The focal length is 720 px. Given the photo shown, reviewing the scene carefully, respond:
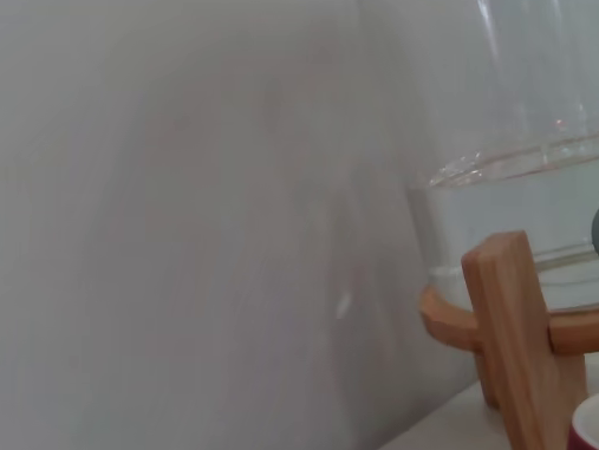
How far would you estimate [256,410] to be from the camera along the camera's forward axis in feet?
1.313

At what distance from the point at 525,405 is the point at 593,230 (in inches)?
2.84

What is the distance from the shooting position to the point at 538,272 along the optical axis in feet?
1.000

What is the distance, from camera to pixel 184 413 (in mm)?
374

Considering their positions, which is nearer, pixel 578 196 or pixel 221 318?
pixel 578 196

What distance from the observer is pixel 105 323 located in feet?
1.142

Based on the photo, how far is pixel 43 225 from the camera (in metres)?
0.330

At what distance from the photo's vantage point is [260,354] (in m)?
0.403

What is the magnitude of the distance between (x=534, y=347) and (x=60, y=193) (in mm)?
218

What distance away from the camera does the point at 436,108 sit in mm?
355

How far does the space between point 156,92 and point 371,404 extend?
0.231 metres

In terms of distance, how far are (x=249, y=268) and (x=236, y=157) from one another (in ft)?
0.204

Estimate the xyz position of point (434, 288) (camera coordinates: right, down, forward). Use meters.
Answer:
(0.067, 0.032, 0.361)

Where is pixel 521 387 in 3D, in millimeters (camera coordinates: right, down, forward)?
(83, 61, 273)

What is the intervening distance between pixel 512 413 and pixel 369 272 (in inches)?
7.34

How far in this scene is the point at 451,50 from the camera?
33.7cm

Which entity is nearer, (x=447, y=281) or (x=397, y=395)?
(x=447, y=281)

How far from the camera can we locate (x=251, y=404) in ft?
1.306

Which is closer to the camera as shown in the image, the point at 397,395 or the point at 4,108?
the point at 4,108

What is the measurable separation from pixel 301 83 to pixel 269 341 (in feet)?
0.498

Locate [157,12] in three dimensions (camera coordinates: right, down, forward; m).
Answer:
(-0.072, -0.108, 0.367)
